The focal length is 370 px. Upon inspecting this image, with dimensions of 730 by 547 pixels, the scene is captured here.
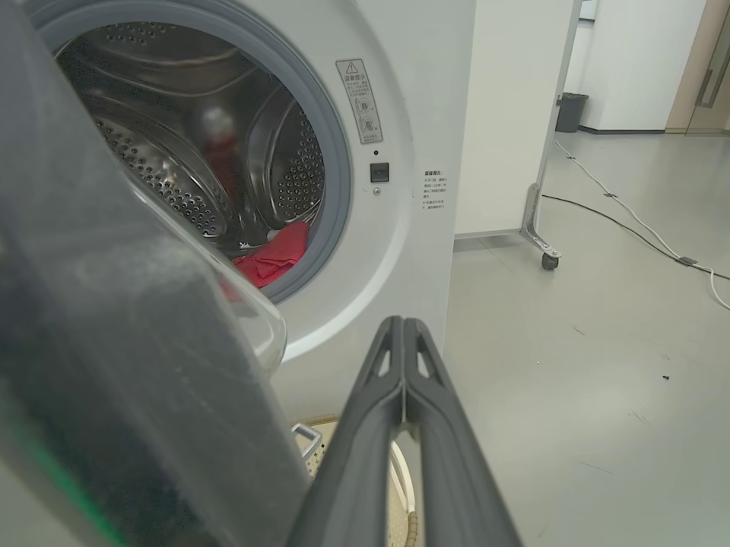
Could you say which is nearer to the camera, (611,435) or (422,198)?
(422,198)

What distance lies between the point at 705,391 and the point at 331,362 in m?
0.800

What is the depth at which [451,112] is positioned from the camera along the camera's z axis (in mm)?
390

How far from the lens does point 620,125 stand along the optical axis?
274.4 cm

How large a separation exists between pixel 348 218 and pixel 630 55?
3215 mm

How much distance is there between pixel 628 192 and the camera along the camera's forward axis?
5.683 ft

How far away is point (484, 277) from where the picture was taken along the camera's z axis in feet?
3.645

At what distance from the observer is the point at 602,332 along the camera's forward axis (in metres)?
0.868

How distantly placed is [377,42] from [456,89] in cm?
9.1

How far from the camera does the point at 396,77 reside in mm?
363

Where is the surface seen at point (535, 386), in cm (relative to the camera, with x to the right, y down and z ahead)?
(35.8, 23.8, 72.9)

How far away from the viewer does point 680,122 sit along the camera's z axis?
279.9 centimetres

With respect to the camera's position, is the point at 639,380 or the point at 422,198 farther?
the point at 639,380

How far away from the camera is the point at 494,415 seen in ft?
2.201

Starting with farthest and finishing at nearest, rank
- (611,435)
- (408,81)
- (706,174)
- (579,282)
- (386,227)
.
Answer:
(706,174) > (579,282) > (611,435) > (386,227) > (408,81)

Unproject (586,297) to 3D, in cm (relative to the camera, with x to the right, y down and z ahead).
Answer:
(64.1, 6.9, 99.7)

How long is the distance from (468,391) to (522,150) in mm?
756
